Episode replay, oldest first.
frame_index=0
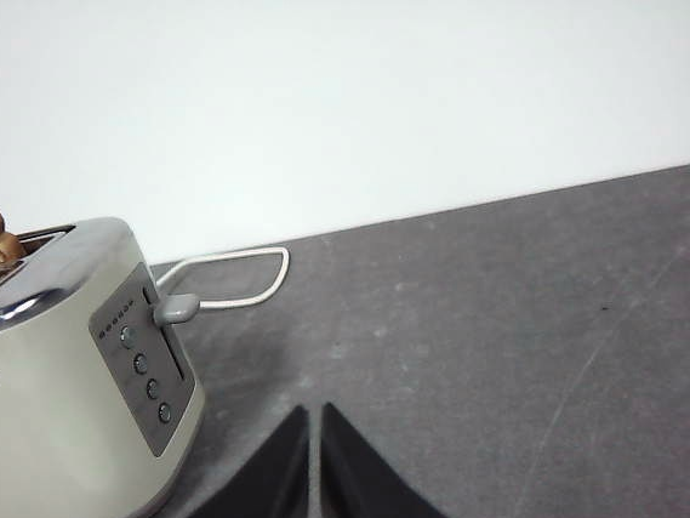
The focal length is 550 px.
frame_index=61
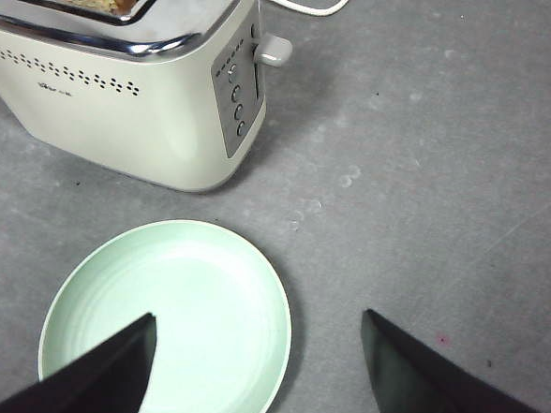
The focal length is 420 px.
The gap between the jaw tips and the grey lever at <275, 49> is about 283 millimeters.
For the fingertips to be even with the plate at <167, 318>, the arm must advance 208 millimeters.
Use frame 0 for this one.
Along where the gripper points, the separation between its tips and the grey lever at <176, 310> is 242 millimeters.
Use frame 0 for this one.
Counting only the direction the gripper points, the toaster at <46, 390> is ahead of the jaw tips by 163 millimeters.
